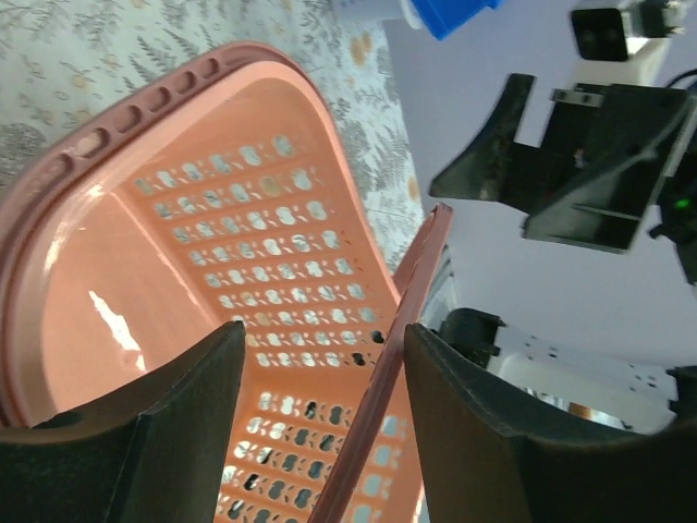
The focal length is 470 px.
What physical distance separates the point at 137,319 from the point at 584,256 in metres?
0.735

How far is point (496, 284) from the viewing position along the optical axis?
2.962ft

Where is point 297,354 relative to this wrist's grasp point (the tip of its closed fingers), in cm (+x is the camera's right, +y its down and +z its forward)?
(-3.4, 5.6, 23.2)

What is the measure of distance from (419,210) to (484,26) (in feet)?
0.970

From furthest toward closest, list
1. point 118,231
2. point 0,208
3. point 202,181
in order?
point 118,231 → point 202,181 → point 0,208

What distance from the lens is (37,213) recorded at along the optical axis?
11.2 centimetres

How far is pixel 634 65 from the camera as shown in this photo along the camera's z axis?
32.1 cm

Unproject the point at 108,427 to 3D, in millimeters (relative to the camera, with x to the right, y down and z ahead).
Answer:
(-33, 23, 62)

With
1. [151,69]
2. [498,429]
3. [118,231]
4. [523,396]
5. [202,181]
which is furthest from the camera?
[151,69]

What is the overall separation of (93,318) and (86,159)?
0.689 feet

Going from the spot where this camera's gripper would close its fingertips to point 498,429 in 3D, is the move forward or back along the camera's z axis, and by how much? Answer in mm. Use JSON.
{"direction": "back", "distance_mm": 82}

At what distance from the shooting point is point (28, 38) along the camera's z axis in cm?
27.5

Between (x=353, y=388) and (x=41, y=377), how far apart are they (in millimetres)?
273

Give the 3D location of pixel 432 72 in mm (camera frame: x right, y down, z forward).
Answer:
(137, -310, 773)

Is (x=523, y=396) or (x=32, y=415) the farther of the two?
(x=32, y=415)

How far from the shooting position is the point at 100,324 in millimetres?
304

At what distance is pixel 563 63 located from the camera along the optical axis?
0.693m

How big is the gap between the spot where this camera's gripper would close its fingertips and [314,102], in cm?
12.7

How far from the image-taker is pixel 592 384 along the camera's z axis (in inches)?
20.94

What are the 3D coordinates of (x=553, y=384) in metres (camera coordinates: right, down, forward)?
(0.238, 0.143, 0.550)

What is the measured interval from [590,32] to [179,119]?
1.015 ft

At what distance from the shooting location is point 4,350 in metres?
0.109

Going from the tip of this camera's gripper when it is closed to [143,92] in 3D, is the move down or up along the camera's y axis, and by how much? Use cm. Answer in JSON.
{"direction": "up", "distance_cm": 7.2}

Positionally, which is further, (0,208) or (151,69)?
(151,69)

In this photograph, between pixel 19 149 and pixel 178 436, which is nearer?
pixel 178 436

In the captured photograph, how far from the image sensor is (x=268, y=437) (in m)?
0.375

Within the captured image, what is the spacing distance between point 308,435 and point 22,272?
292 mm
